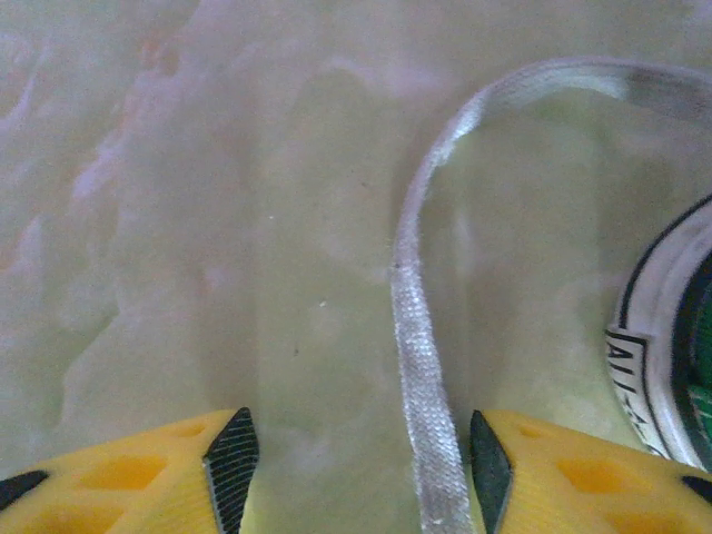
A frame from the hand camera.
Q: Fingertips to the sneaker, what's the distance in centimeters? Number only.
A: 5.9
